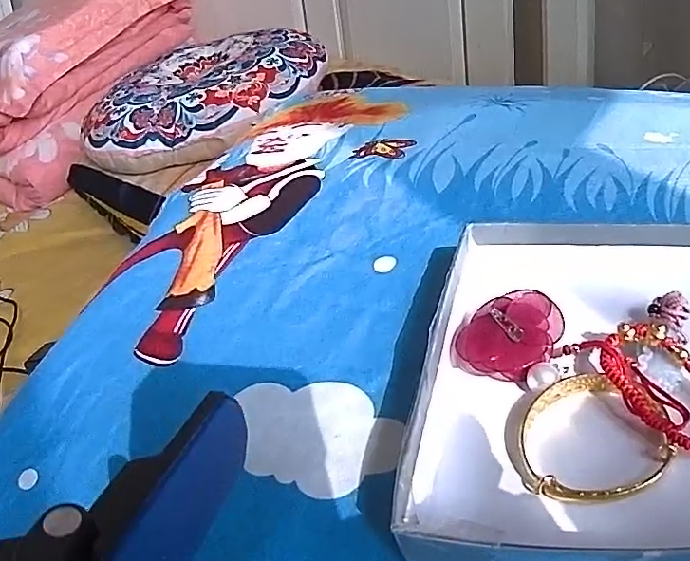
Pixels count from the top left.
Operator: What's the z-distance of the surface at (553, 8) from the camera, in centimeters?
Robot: 71.7 cm
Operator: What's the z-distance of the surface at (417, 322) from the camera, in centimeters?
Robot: 28.8 cm
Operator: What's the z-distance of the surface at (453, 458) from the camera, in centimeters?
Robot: 21.6 cm
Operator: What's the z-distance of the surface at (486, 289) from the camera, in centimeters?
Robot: 27.5 cm
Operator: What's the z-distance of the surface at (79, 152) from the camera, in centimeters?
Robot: 93.6 cm
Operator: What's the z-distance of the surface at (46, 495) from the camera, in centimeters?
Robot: 24.2 cm
